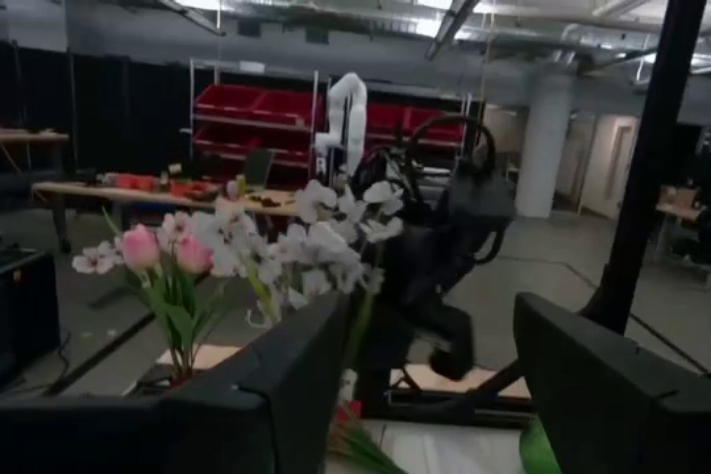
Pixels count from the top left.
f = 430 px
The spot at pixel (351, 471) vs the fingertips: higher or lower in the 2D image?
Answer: The spot at pixel (351, 471) is lower in the 2D image.
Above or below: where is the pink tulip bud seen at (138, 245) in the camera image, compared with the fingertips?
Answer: In the camera image, the pink tulip bud seen at (138, 245) is above the fingertips.
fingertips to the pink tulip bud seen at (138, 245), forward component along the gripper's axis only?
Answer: Looks like 30.5 cm.
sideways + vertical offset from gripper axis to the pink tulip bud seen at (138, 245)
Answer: It's 27.1 cm left and 9.6 cm down.
